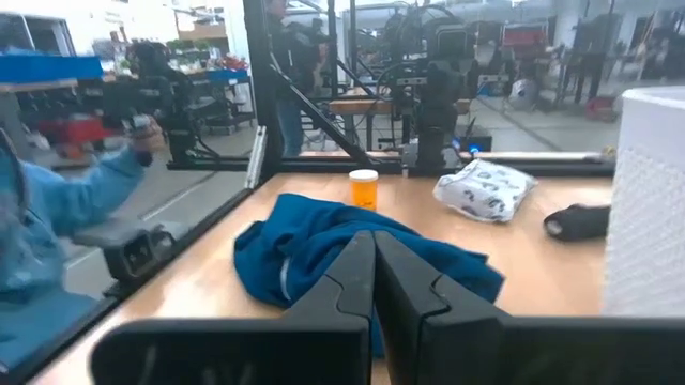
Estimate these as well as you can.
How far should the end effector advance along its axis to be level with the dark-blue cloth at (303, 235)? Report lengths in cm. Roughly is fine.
Something like 21 cm.

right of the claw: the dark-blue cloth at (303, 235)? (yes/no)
no

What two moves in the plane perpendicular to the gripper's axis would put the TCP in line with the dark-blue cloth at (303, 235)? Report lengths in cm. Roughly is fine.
It's 5 cm left and 11 cm down.

